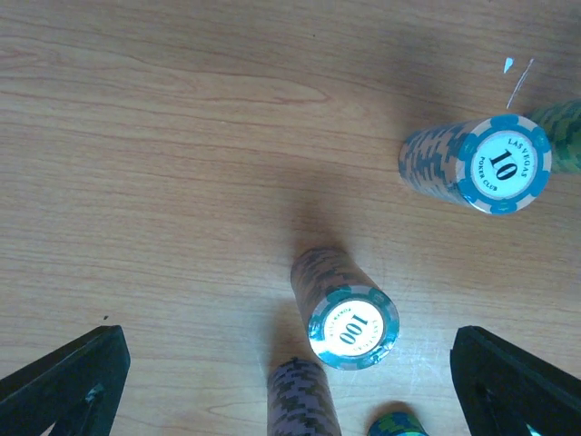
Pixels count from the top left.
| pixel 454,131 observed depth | 15.3 centimeters |
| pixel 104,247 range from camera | 20.6 centimeters |
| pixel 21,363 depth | 21.5 centimeters |
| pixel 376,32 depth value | 19.3 centimeters |
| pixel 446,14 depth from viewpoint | 19.3 centimeters |
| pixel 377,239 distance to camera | 21.4 centimeters |
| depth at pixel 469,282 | 22.2 centimeters |
